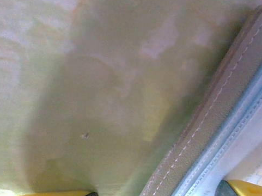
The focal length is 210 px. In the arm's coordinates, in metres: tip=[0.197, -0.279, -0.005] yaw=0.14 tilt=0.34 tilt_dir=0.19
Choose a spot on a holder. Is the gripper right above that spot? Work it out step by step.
Holder: pixel (217, 102)
Going straight down, the gripper lands at: (154, 176)
Error right in the image ≈ 0.017 m
Error up in the image ≈ 0.041 m
Image right, in the arm's axes = (cos(yaw), sin(yaw)) = (cos(0.14), sin(0.14)) = (0.990, 0.140)
Image up, in the arm's axes = (-sin(yaw), cos(yaw)) = (-0.140, 0.990)
Move = error right · image right + error up · image up = 0.017 · (0.990, 0.140) + 0.041 · (-0.140, 0.990) = (0.011, 0.043) m
Target = tip + move = (0.197, -0.279) + (0.011, 0.043) = (0.208, -0.236) m
Distance to move = √(0.011² + 0.043²) = 0.044 m
Lined up (within 0.02 m)? 0.044 ≥ 0.02, so no
